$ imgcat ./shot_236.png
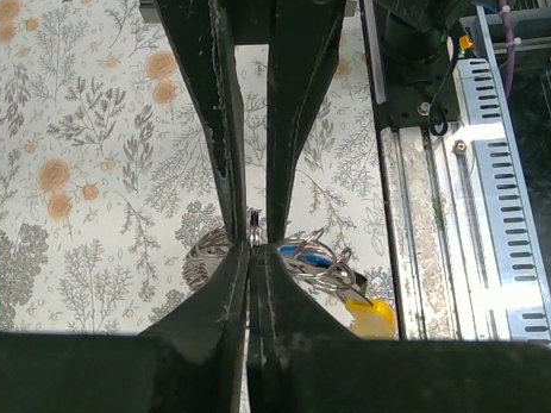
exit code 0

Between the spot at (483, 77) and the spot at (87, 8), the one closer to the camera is the spot at (483, 77).
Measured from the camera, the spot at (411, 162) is 47 cm away.
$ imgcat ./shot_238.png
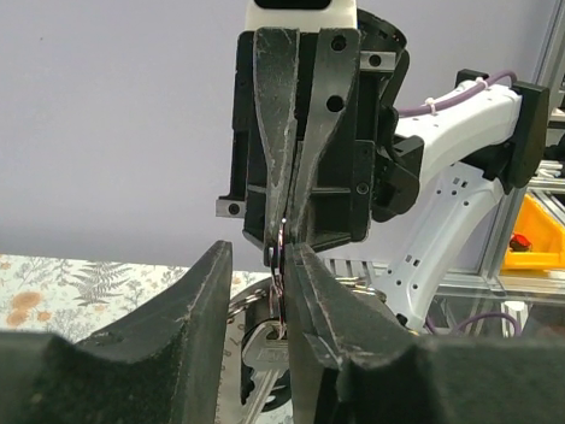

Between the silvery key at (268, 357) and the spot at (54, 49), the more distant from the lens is the spot at (54, 49).
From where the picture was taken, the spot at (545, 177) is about 129 cm away.
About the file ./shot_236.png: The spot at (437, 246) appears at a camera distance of 44 cm.
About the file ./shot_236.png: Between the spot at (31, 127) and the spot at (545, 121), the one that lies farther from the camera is the spot at (31, 127).
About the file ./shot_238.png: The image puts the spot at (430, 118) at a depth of 42 cm.
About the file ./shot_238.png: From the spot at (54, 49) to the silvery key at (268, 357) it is 74 cm.
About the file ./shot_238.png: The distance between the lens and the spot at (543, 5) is 67 cm.
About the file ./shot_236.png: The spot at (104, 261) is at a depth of 48 cm.
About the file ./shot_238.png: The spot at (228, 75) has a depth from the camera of 73 cm.
